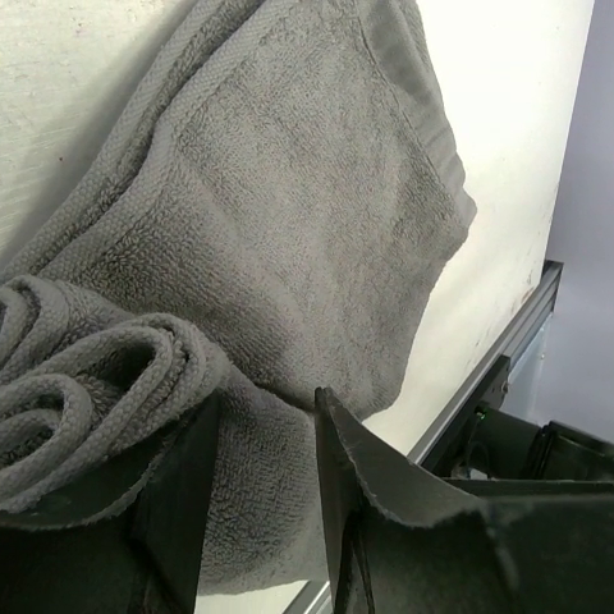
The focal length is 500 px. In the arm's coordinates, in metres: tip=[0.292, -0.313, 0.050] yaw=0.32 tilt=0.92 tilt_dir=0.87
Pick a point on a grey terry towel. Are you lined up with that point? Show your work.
Grey terry towel: at (273, 198)
Where the gripper would land if lowered straight down: (256, 388)
Gap right in the image ≈ 0.032 m
Gap up in the image ≈ 0.048 m
Image right, in the arm's axes = (cos(yaw), sin(yaw)) = (cos(0.32), sin(0.32)) = (0.949, 0.315)
Image up, in the arm's axes = (-sin(yaw), cos(yaw)) = (-0.315, 0.949)
Move = gap right · image right + gap up · image up = 0.032 · (0.949, 0.315) + 0.048 · (-0.315, 0.949) = (0.015, 0.056) m
Target = tip + move = (0.292, -0.313) + (0.015, 0.056) = (0.307, -0.257) m
Distance to move = √(0.015² + 0.056²) = 0.058 m
Lined up (within 0.02 m)? 0.058 ≥ 0.02, so no
